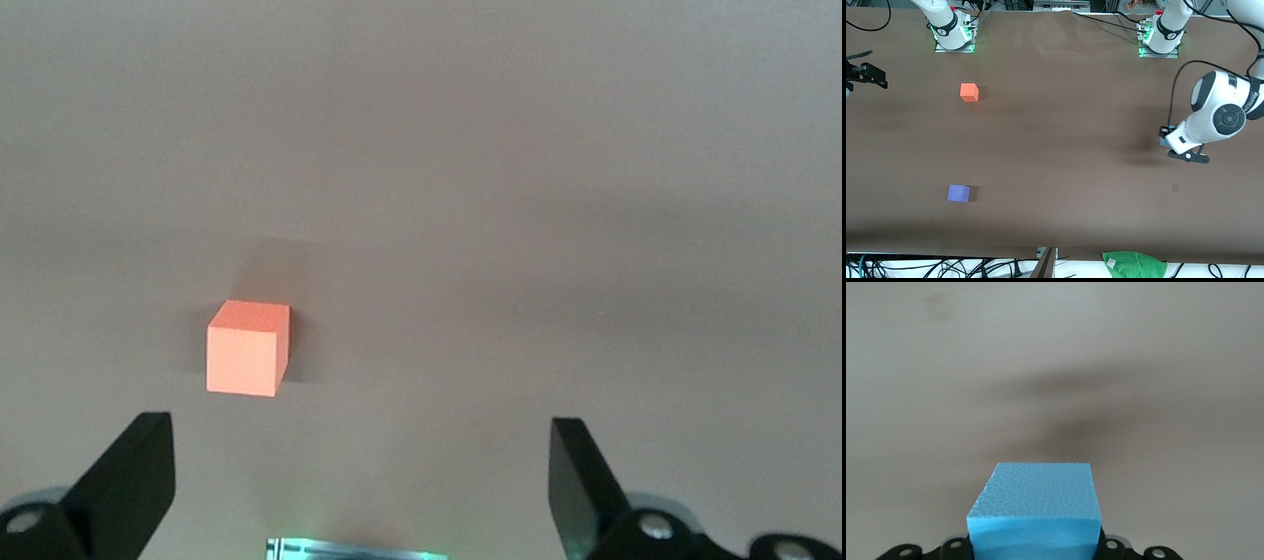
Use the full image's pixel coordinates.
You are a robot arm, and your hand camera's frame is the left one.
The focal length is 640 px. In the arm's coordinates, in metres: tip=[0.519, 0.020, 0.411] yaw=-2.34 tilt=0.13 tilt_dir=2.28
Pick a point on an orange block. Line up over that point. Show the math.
Orange block: at (247, 347)
Going straight down, the gripper lands at: (397, 150)
Gap right in the picture ≈ -0.132 m
Gap up in the picture ≈ -0.163 m
Picture right, in the arm's axes = (cos(yaw), sin(yaw)) = (cos(-2.34), sin(-2.34)) = (-0.696, -0.718)
Picture up, in the arm's axes = (-sin(yaw), cos(yaw)) = (0.718, -0.696)
Move = gap right × picture right + gap up × picture up = -0.132 × (-0.696, -0.718) + (-0.163) × (0.718, -0.696) = (-0.025, 0.208) m
Target = tip + move = (0.519, 0.020) + (-0.025, 0.208) = (0.494, 0.228) m
Distance to move = √((-0.025)² + 0.208²) = 0.209 m
Lined up to begin with (within 0.02 m)? 0.209 ≥ 0.02, so no
